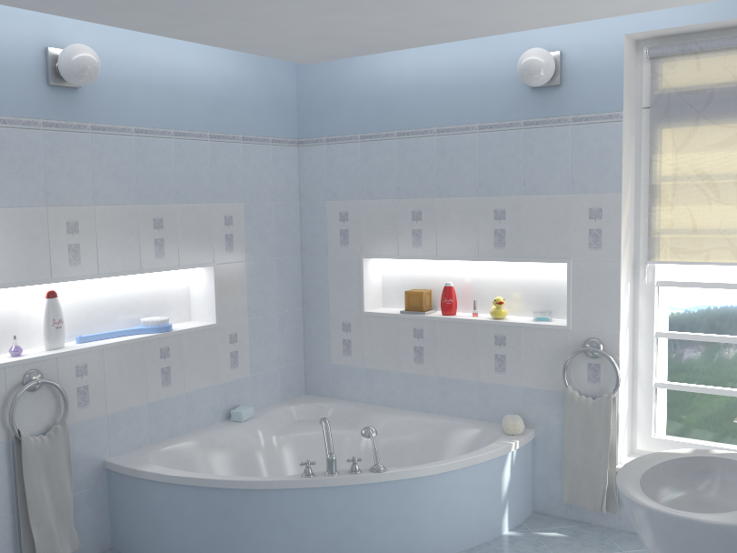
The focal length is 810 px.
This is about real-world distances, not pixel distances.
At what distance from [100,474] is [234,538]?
0.77 m

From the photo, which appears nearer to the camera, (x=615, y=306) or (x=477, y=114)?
(x=615, y=306)

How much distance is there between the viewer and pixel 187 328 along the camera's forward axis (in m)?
4.25

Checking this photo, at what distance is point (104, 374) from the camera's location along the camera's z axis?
151 inches

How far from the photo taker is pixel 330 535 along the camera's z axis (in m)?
3.57

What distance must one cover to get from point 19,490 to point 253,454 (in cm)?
127

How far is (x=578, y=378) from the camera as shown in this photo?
4.08 metres

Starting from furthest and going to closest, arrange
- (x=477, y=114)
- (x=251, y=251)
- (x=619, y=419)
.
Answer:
(x=251, y=251) > (x=477, y=114) > (x=619, y=419)

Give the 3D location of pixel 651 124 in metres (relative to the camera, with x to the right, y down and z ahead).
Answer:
(1.36, -0.73, 3.95)

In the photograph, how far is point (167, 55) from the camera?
13.4 ft

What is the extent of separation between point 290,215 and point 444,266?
100 centimetres

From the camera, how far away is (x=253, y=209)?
465 cm

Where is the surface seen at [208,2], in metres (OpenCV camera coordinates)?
(-0.59, -1.01, 2.99)

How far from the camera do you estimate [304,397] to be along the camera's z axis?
5.04 m

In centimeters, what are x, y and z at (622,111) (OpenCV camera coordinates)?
(119, -78, 385)

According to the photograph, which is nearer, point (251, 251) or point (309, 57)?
point (309, 57)

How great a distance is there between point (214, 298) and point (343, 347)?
907 mm

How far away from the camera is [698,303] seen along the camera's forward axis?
3919 mm

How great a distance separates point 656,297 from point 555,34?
54.6 inches

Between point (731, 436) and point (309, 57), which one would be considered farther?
point (309, 57)

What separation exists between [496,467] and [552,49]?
6.78 feet

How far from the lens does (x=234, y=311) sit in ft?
14.9

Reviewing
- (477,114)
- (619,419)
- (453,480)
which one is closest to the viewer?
(453,480)
